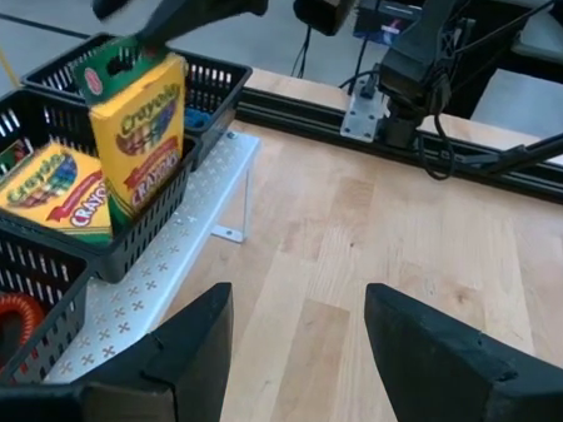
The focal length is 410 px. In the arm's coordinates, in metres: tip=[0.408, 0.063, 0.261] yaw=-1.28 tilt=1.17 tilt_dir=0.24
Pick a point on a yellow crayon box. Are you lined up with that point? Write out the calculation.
Yellow crayon box: at (133, 97)
Going straight down, the gripper lands: below the image
Offset right in the image ≈ -0.068 m
Offset up in the image ≈ 0.106 m
Image right, in the arm's axes = (cos(yaw), sin(yaw)) = (cos(-1.28), sin(-1.28)) = (0.287, -0.958)
Image up, in the arm's axes = (-sin(yaw), cos(yaw)) = (0.958, 0.287)
Move = offset right * image right + offset up * image up = -0.068 * (0.287, -0.958) + 0.106 * (0.958, 0.287) = (0.082, 0.096) m
Goal = tip + move = (0.408, 0.063) + (0.082, 0.096) = (0.490, 0.159) m
Length of the move = sqrt(0.082^2 + 0.096^2) = 0.126 m
Lined up (within 0.02 m)? 0.126 >= 0.02, so no
